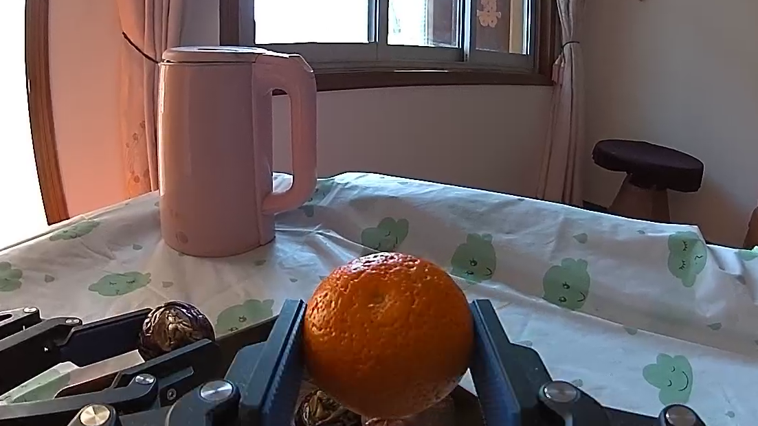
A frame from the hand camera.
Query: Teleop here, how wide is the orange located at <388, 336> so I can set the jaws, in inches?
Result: Roughly 1.7 inches
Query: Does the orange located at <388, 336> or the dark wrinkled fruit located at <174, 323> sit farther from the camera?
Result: The dark wrinkled fruit
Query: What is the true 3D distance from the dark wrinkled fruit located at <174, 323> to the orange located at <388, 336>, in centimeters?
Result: Roughly 12.2 centimeters
